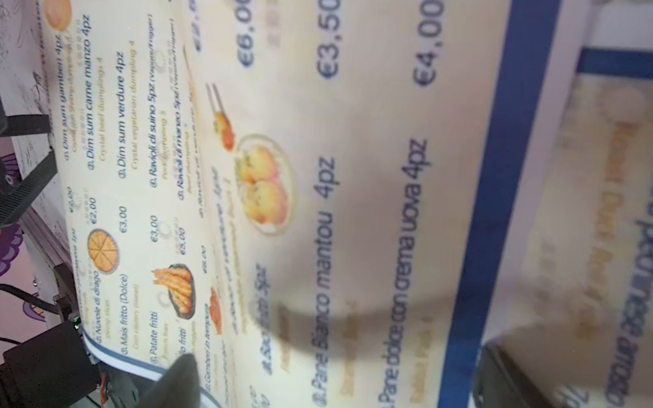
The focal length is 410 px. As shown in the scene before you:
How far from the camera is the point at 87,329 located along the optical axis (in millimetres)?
248

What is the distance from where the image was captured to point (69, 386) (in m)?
0.358

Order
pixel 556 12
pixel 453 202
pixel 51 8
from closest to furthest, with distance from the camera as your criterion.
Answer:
1. pixel 556 12
2. pixel 453 202
3. pixel 51 8

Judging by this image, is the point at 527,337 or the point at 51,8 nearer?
the point at 527,337

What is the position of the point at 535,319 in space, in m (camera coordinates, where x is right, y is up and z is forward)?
(0.044, -0.022, 0.088)

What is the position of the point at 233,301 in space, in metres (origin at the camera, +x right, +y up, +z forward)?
(-0.027, -0.025, 0.124)

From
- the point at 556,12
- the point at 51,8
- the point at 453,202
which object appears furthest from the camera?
the point at 51,8

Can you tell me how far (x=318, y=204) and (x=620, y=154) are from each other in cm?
5.9

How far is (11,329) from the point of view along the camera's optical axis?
655mm

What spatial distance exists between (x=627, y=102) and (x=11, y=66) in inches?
18.70

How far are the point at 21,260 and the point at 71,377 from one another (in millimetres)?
365

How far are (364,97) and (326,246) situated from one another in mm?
35

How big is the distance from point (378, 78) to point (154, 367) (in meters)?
0.209

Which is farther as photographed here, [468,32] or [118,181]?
[118,181]

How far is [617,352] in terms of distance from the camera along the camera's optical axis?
0.256ft

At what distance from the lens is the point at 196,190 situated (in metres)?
0.166

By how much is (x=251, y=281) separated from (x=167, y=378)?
0.029 meters

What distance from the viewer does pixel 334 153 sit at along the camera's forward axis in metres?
0.088

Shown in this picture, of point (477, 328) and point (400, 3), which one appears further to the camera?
point (477, 328)

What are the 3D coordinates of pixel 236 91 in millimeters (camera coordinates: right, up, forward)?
(-20, 24, 90)

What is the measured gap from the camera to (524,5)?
2.58 inches

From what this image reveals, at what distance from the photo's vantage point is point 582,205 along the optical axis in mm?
73

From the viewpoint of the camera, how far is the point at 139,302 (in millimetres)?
213
